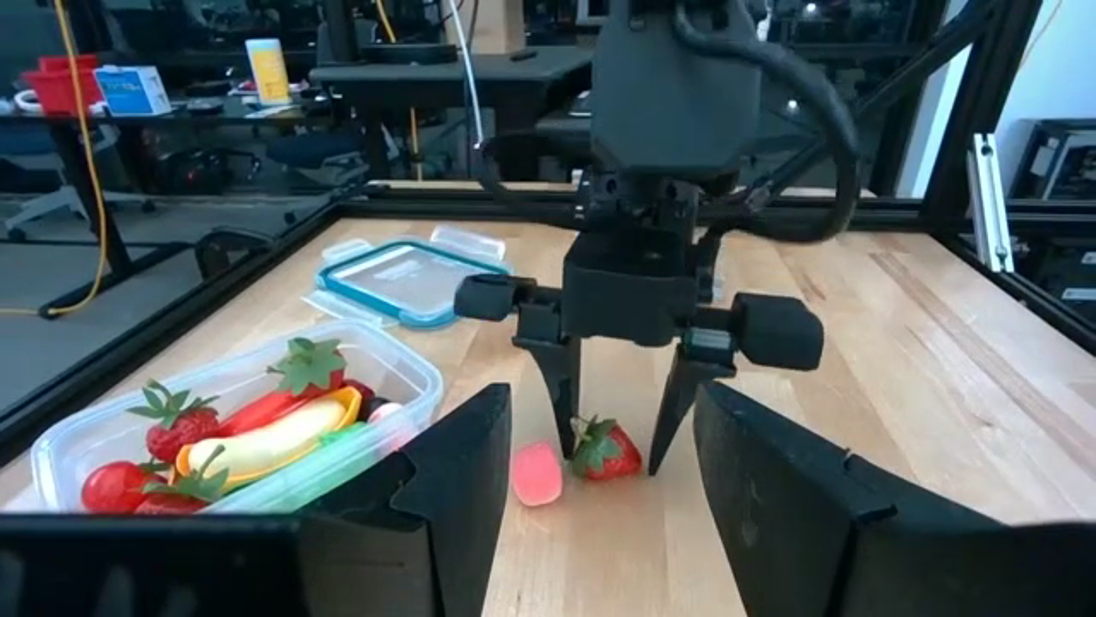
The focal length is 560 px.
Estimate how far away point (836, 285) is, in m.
0.521
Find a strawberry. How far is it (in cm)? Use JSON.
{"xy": [603, 449], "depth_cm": 29.7}
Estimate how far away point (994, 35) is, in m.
0.540
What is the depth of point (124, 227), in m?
3.048
